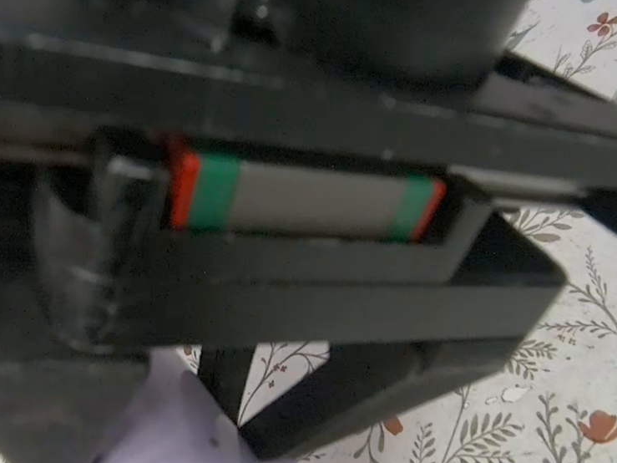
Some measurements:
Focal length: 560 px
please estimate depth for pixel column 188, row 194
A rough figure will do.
Depth: 5 centimetres.

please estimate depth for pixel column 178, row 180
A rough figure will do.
Depth: 5 centimetres.

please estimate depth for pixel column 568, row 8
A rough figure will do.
Depth: 36 centimetres.

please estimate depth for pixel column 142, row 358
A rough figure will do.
Depth: 6 centimetres.

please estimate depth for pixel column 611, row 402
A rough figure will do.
Depth: 23 centimetres.

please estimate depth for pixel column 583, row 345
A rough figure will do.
Depth: 25 centimetres.

